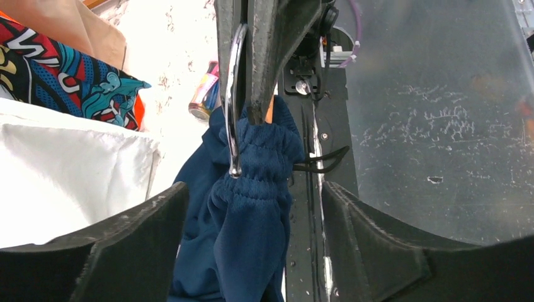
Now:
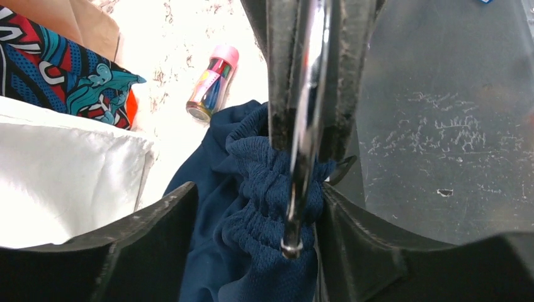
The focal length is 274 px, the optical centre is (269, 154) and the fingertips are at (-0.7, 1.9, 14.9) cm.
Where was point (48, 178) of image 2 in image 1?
[69, 174]
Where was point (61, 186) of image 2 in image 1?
[80, 182]
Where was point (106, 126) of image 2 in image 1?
[117, 128]
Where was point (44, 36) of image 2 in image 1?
[61, 51]
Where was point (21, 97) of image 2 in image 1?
[44, 104]
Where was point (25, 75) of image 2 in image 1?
[47, 86]
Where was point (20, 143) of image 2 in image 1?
[45, 143]
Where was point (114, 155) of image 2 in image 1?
[125, 154]
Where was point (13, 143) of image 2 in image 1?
[39, 143]
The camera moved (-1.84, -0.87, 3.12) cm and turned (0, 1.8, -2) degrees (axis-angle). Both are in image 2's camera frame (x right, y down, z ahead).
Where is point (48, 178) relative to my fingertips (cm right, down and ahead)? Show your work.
Match in image 1: (69, 174)
Lens distortion: small
Without the rotation = (69, 174) rotated by (0, -1.8, 2) degrees = (55, 167)
Disparity in y = 167 − 178 = -11 px
Pixels from centre = 167 − 154 = 13 px
Depth = (focal length × move down − pixels from centre × move ahead) ÷ disparity = (274 × (-0.87) − 13 × 3.12) ÷ (-11) = (-238.38 − 40.56) ÷ (-11) = -278.94 ÷ (-11) = 25.4 cm
Right of the camera ≈ -20.8 cm
Down from the camera ≈ 2.3 cm
Offset = (right, down, depth) − fingertips = (-20.8, 2.3, 25.4) − (-0.7, 1.9, 14.9) = (-20.1, 0.4, 10.5) cm
If I closed now, would that point be between the fingertips? no
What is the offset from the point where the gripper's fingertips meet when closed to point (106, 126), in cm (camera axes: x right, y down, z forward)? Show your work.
Match in image 1: (117, 128)
Lens distortion: small
Without the rotation = (117, 128) rotated by (0, -1.8, 2) degrees = (107, 122)
Disparity in y = 122 − 126 = -4 px, too small to triangulate
Depth ≈ 30.3 cm
Right of the camera ≈ -18.2 cm
Down from the camera ≈ -3.1 cm
Offset = (right, down, depth) − fingertips = (-18.2, -3.1, 30.3) − (-0.7, 1.9, 14.9) = (-17.5, -5.0, 15.4) cm
If I closed now, would that point be between the fingertips? no
